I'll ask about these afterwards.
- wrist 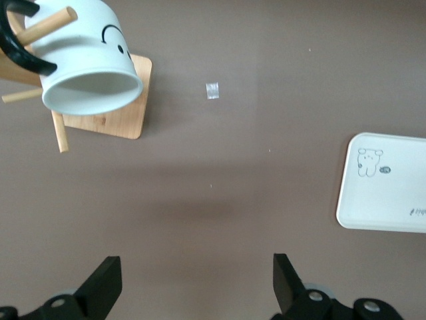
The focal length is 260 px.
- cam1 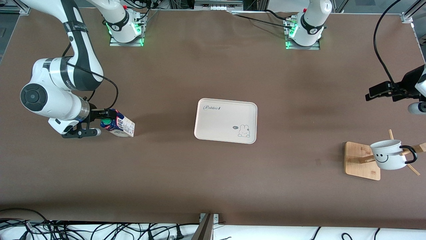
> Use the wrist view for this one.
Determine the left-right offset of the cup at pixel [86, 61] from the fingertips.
left: 4.1 inches
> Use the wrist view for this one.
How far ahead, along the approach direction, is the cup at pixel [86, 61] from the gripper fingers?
2.9 inches
